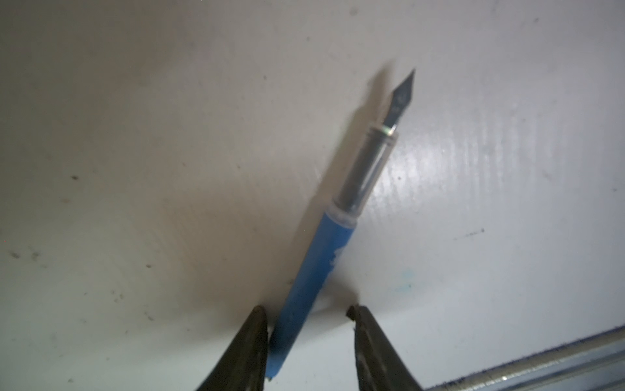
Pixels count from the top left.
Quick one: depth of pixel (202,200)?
7.6 centimetres

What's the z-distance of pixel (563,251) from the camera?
9.4 centimetres

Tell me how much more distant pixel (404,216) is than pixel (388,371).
2.3 centimetres

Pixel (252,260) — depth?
8.6 centimetres

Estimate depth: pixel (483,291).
10.0 centimetres

